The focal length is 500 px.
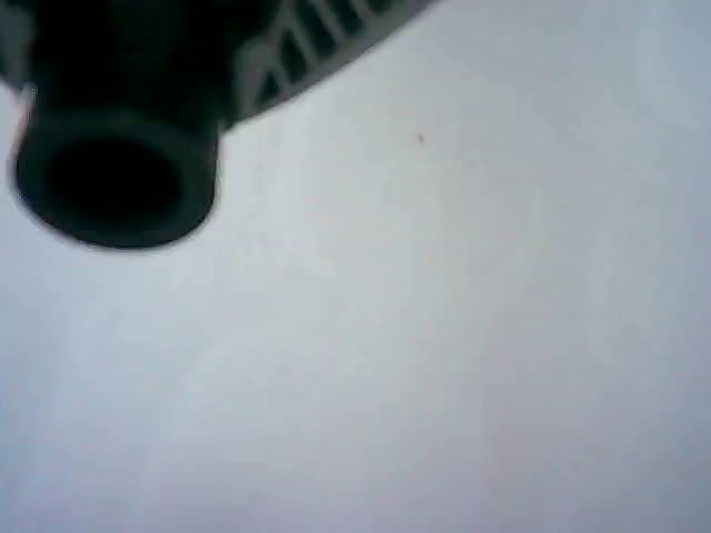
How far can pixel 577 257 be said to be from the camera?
217 millimetres

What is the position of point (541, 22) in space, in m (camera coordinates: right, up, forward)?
(0.070, 0.086, 0.184)

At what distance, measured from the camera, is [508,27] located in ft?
0.61

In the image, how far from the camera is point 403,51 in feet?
0.62

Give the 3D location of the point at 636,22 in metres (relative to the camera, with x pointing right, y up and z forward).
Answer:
(0.104, 0.086, 0.183)

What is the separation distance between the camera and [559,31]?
0.18 meters

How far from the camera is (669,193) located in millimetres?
205

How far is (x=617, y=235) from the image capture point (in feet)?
0.70

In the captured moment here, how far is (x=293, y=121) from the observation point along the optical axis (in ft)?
0.66

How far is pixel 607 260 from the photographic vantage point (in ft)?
0.71

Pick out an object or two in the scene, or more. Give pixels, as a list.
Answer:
- black sleeve (117, 178)
